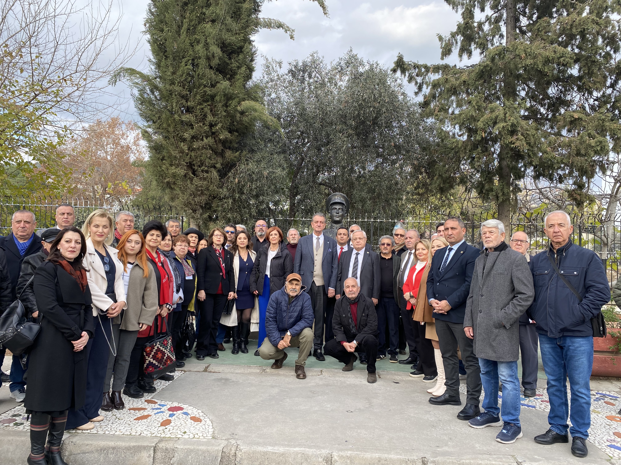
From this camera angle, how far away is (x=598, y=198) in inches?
540

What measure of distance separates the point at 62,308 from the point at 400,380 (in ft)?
13.3

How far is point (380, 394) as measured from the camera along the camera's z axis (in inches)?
191

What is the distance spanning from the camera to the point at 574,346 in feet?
11.6

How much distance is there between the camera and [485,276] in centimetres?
398

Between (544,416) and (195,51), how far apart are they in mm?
12471

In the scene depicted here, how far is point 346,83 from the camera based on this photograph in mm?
14156

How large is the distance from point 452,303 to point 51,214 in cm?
1106

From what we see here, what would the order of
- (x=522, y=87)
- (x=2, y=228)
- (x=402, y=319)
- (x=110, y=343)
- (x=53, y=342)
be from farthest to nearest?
(x=522, y=87) > (x=2, y=228) > (x=402, y=319) > (x=110, y=343) > (x=53, y=342)

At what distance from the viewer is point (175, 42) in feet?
41.1

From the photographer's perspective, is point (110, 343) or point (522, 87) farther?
point (522, 87)

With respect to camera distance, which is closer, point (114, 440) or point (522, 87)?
point (114, 440)

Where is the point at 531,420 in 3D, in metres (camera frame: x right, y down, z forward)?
(2.23, 1.90, 4.16)

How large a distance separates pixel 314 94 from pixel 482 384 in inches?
475

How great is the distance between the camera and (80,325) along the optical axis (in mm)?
3430

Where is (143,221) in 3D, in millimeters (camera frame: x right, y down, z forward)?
(-4572, -305, 11266)

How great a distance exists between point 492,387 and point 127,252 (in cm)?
395

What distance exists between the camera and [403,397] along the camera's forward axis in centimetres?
475

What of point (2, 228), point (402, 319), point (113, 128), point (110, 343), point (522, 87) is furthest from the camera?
point (113, 128)

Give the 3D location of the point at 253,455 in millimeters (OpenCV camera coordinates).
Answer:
(-468, 1828, 3377)

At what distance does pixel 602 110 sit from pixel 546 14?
4413 millimetres

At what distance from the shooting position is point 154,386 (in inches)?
192

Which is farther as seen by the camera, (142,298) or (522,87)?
(522,87)
